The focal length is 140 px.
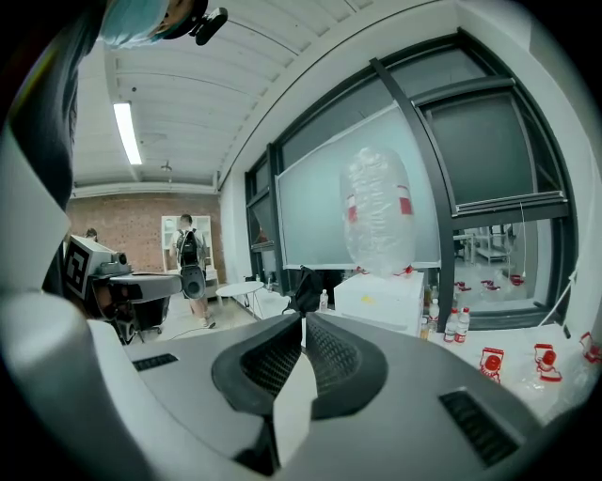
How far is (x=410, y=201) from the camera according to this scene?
17.66 inches

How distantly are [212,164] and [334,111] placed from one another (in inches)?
108.50

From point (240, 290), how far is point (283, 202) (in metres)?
1.24

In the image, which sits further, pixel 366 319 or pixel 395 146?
pixel 395 146

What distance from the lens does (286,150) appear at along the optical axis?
1.94 metres

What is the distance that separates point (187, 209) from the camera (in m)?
2.82

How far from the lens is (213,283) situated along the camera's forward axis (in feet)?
9.74

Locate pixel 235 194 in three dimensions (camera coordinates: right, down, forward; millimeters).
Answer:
(-1353, -921, 2592)

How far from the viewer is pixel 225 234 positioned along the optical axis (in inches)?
119.26

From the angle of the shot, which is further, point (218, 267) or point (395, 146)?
point (218, 267)

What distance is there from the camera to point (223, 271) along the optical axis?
322.5 cm

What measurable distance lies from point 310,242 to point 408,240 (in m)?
1.19

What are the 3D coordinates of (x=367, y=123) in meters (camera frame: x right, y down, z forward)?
(0.551, -1.028, 0.970)

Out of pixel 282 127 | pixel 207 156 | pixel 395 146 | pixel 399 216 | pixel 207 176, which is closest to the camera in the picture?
pixel 399 216

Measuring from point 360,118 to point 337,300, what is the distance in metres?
1.57

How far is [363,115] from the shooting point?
104.1cm

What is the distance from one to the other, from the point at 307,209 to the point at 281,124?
1.32 m

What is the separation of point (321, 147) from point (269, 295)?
204.8cm

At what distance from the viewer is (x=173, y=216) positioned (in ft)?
8.29

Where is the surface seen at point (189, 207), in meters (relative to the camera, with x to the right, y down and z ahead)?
(-2.766, -0.828, 2.855)

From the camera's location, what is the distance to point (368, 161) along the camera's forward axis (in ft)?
1.41

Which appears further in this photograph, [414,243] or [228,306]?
[228,306]

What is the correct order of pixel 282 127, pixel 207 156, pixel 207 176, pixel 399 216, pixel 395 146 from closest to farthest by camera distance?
1. pixel 399 216
2. pixel 395 146
3. pixel 282 127
4. pixel 207 156
5. pixel 207 176
